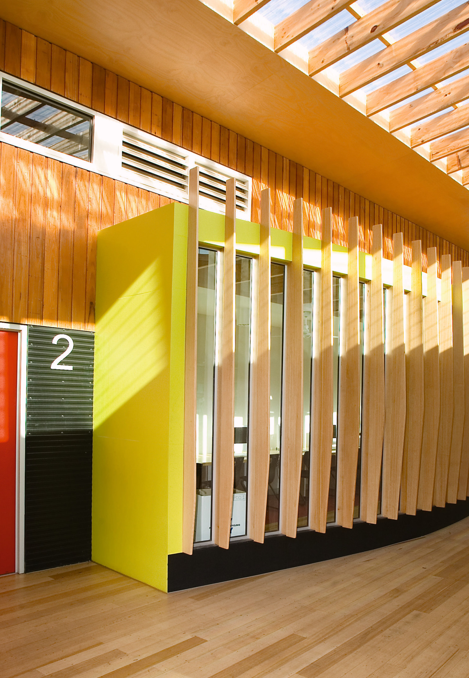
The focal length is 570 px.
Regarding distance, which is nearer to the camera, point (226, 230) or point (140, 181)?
point (226, 230)

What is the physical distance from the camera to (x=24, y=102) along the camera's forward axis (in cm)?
551

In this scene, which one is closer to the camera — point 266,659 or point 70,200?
point 266,659

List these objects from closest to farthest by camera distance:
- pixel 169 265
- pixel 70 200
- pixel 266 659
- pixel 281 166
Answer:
pixel 266 659 < pixel 169 265 < pixel 70 200 < pixel 281 166

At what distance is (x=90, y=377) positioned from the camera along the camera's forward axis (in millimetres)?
5784

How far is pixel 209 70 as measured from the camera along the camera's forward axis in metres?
5.97

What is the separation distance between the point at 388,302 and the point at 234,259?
2.41m

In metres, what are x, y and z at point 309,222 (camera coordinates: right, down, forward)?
(1.12, -1.70, 8.45)

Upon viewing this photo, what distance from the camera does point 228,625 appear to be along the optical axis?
3.99 m

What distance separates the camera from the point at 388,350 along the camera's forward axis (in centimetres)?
661

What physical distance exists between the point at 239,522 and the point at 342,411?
1583mm

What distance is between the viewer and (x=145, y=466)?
195 inches

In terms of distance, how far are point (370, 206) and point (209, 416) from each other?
598 centimetres

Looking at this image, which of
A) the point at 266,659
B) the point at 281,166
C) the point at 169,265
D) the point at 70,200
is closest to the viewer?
the point at 266,659

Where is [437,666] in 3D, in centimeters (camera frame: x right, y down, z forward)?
(124, 200, 338)

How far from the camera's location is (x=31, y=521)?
5307mm

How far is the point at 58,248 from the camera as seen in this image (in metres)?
5.64

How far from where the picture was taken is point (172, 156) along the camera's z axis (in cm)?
672

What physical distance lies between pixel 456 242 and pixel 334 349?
6.87 meters

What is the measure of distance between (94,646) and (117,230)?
3.62m

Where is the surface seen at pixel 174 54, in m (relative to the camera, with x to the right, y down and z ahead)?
(-0.58, -2.76, 5.74)

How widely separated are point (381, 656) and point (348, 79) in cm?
530

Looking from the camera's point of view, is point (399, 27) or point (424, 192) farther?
point (424, 192)
